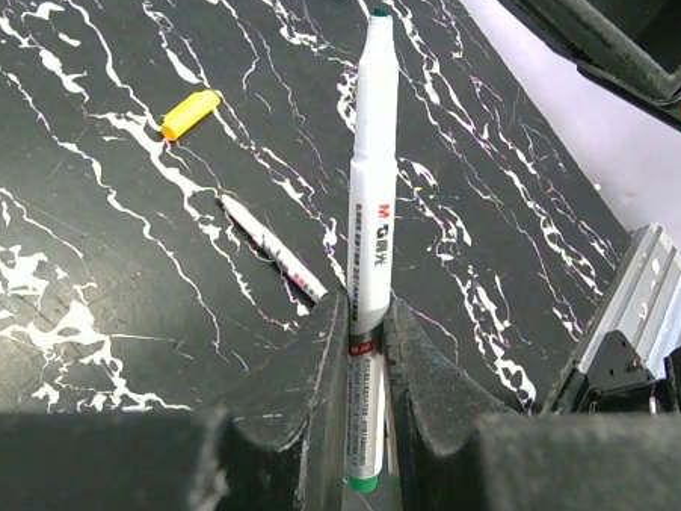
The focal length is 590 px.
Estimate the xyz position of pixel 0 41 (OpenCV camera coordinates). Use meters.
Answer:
(-0.176, -0.111, 0.311)

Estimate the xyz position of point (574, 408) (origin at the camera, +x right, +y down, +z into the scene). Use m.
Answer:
(0.182, 0.119, 0.453)

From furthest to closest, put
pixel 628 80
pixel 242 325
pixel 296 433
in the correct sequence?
pixel 242 325
pixel 628 80
pixel 296 433

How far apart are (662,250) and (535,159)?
20.7cm

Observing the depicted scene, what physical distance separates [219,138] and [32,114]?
4.01 inches

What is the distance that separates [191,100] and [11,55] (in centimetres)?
9.4

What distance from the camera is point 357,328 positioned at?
0.141m

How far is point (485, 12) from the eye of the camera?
60.3 cm

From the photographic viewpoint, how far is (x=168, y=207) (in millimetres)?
329

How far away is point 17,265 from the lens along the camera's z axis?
10.91 inches

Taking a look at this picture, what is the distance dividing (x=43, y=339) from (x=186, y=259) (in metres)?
0.081

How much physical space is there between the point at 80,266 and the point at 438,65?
364 millimetres

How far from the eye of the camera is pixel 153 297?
307 mm

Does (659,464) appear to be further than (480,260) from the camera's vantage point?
No

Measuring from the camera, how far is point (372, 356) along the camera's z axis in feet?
0.475

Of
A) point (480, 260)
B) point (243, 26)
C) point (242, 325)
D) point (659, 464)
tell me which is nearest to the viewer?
point (659, 464)

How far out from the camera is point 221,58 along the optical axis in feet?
1.275

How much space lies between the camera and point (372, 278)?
13.5 cm

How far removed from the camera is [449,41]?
552 mm

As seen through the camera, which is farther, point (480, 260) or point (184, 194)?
point (480, 260)

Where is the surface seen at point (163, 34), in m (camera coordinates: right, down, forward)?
(-0.110, -0.138, 0.370)

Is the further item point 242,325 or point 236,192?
point 236,192

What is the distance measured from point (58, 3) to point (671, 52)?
33.4 centimetres
